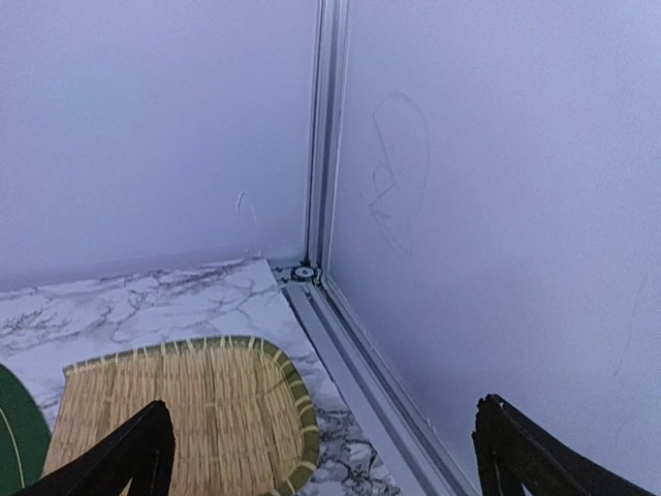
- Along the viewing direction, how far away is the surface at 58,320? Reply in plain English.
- Estimated at 33.8 cm.
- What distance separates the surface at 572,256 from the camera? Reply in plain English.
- 16.9 cm from the camera.
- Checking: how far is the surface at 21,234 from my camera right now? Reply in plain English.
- The camera is 36.5 cm from the surface at 21,234.
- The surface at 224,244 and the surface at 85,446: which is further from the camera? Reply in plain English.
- I'd go with the surface at 224,244.
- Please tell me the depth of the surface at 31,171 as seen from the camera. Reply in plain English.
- Depth: 34.1 cm.
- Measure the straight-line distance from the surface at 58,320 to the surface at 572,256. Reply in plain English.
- That's roughly 49.5 cm.
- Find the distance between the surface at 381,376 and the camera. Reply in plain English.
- Roughly 34.9 cm from the viewpoint.
